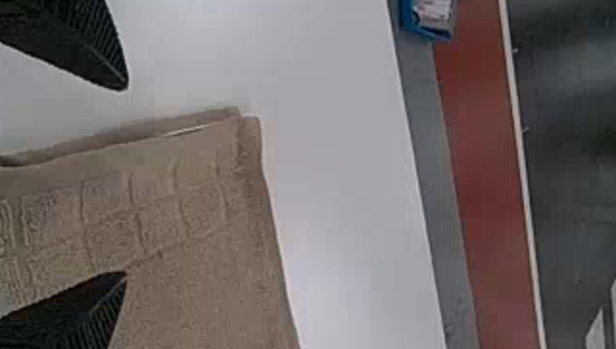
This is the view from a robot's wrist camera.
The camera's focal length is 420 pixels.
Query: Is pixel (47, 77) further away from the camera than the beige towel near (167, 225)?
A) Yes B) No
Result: B
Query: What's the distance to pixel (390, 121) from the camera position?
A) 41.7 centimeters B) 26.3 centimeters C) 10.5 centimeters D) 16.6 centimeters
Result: A
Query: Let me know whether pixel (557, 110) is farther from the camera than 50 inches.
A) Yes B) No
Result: A
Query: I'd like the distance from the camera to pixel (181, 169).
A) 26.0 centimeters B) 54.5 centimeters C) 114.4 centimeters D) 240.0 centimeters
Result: A
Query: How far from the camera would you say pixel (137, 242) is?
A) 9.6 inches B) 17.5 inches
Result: A
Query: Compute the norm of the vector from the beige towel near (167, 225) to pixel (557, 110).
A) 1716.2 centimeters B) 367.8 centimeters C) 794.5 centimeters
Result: B
